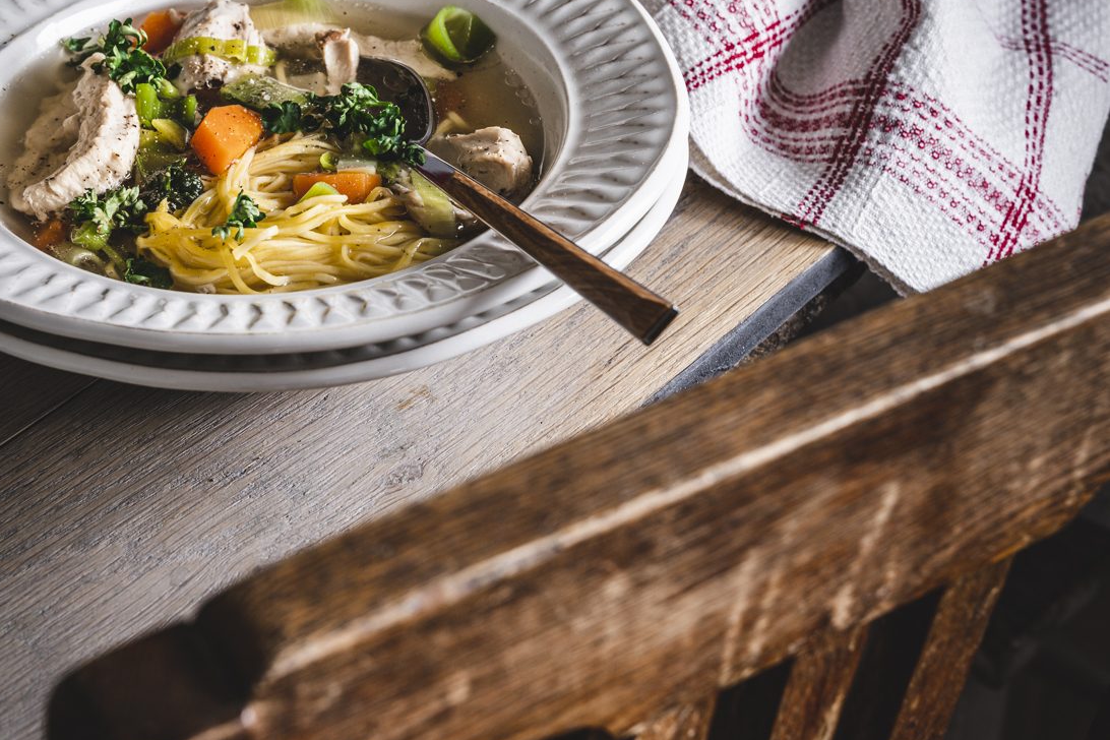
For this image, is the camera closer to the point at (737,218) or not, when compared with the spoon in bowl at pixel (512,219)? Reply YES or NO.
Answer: NO
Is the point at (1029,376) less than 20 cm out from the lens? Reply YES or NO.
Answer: NO
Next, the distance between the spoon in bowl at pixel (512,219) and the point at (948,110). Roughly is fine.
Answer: 0.17 m
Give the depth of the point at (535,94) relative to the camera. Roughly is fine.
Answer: 0.74 m
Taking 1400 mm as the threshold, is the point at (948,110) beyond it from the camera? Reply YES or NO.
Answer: NO
